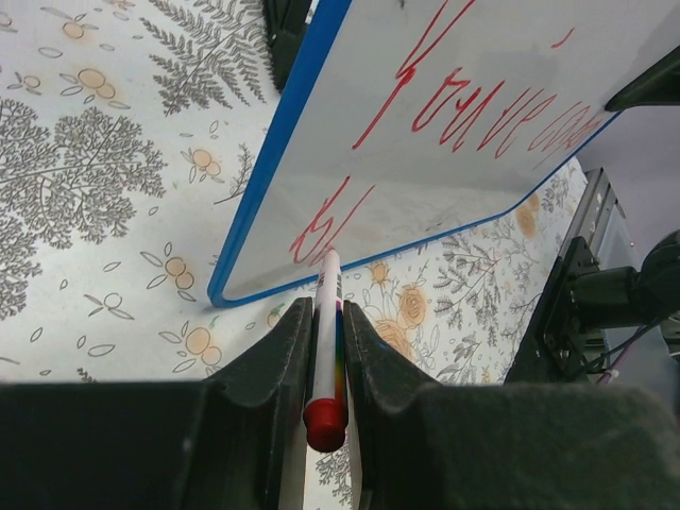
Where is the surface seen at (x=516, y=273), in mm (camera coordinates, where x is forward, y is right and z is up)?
(402, 180, -14)

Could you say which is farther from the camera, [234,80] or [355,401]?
[234,80]

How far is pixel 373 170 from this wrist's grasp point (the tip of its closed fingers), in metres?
0.06

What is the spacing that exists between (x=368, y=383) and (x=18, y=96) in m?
0.19

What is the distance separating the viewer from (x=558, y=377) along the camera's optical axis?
1.333ft

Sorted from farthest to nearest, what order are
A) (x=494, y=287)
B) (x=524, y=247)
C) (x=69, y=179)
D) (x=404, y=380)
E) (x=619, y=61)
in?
(x=524, y=247) > (x=494, y=287) > (x=619, y=61) > (x=69, y=179) > (x=404, y=380)

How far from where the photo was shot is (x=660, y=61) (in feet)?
0.81

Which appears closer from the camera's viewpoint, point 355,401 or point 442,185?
point 355,401

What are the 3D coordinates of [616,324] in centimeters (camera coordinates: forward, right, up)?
(42.1, 29.2, -6.7)

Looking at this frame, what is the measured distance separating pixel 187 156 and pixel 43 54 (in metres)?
0.07

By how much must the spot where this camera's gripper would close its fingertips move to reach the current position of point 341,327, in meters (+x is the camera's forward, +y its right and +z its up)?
(-0.021, 0.004, -0.003)

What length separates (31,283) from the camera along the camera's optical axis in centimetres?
16.0

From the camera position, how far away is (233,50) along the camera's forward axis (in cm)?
24.8

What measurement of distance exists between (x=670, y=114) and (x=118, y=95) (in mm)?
678

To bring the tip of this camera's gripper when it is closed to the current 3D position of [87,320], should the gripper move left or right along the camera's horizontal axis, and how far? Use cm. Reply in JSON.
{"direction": "left", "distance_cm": 9.8}

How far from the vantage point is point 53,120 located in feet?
0.58

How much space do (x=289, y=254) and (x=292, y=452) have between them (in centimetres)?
12.7

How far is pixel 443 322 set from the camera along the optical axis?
31.4cm

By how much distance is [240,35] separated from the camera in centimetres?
25.5

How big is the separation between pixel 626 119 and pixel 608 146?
0.04 metres

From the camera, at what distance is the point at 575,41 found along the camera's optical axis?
17.0 centimetres

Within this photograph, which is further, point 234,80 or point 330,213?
point 234,80

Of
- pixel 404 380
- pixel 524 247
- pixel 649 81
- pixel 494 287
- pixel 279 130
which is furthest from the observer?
pixel 524 247

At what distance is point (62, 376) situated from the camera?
0.522 ft

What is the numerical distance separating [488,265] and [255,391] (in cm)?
34.0

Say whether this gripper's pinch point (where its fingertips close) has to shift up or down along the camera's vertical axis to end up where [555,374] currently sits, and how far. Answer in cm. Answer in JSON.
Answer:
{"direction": "down", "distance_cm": 9.5}

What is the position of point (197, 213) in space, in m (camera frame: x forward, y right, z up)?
(0.210, -0.068, 0.023)
